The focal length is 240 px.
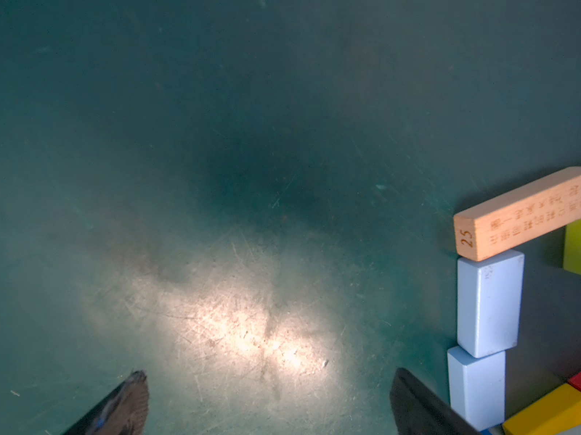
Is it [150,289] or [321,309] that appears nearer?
[150,289]

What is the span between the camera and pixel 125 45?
98mm

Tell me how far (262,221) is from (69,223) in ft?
0.299

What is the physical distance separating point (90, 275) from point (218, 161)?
8.4 cm

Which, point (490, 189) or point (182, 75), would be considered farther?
point (490, 189)

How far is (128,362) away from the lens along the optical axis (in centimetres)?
12.7

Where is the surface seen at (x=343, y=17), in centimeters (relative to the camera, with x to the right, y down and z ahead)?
(2.3, -8.3, 11.3)

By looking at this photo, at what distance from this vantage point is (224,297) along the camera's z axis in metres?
0.130

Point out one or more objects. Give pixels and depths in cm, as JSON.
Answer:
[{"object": "tan block", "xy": [525, 215], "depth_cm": 14.2}]

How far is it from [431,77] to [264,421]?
0.687ft

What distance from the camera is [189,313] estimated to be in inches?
5.04

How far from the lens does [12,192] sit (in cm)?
9.9

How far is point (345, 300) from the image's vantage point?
0.146 meters

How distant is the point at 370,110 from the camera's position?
0.407 feet

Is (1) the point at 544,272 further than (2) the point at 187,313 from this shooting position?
Yes

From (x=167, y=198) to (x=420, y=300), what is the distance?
0.515 ft

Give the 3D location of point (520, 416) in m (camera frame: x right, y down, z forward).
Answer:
(0.177, 0.144, 0.197)

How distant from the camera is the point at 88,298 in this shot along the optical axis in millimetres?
115
